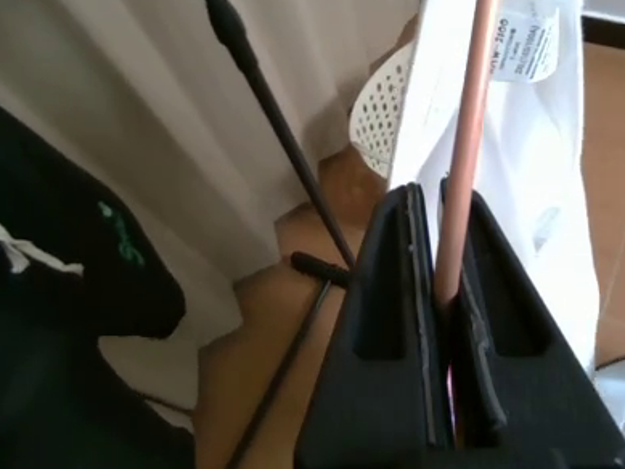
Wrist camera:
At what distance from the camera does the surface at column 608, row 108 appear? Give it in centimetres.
That's 129.9 cm.
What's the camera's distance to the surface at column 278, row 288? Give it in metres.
About 1.353 m.
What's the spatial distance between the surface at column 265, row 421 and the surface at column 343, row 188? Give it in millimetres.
~615 mm
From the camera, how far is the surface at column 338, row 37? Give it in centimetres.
Somewhere near 128.5 cm.
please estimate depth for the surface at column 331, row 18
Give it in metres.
1.225 m or so.
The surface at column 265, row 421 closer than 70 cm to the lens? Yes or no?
no
